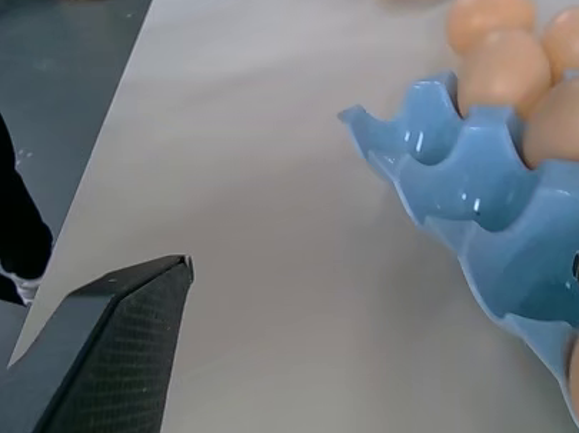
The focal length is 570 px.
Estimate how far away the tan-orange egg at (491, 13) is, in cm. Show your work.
Physical span ≈ 4.8 cm
Edges: (446, 29), (531, 0)
Span in pixels = √((531 − 446)² + (29 − 0)²) = 90 px
Distance from the camera = focal length × physical span ÷ span in pixels = 570 × 4.8 ÷ 90 = 30.4 cm
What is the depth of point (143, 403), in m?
0.079
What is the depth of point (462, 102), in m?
0.227
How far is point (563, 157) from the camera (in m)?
0.193
